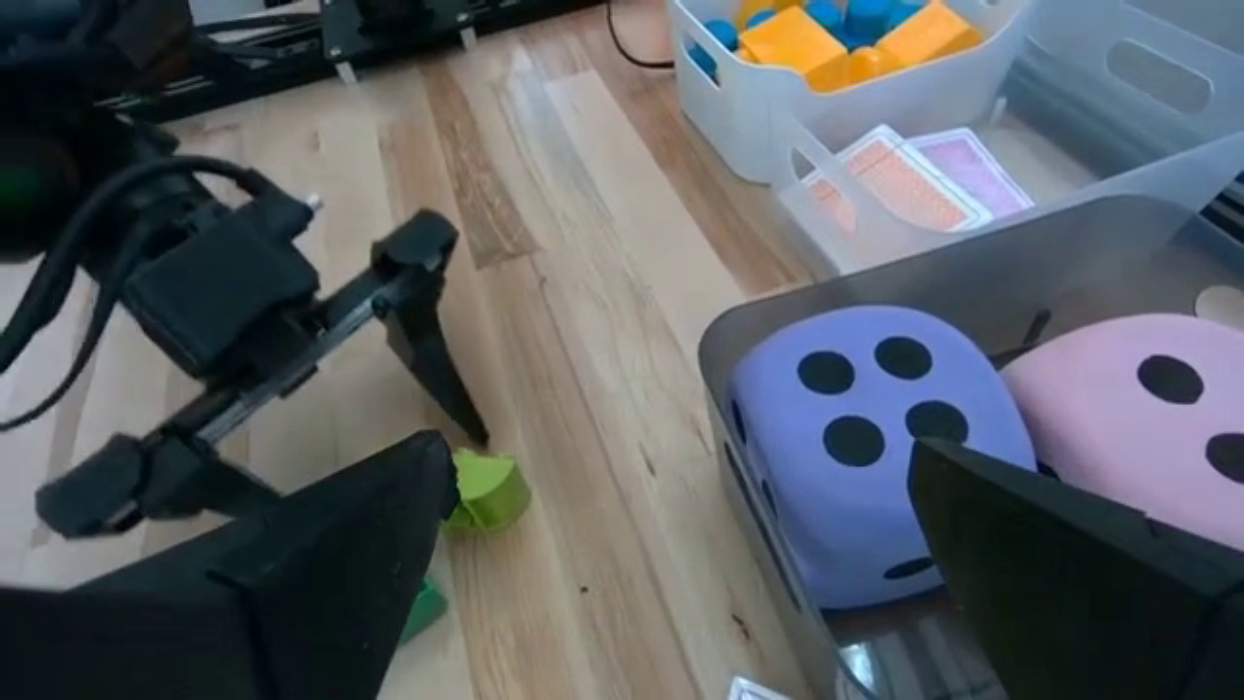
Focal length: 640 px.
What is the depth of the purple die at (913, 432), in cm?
19.3
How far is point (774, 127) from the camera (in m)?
0.32
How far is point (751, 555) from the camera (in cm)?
25.4
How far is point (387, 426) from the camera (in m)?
0.31
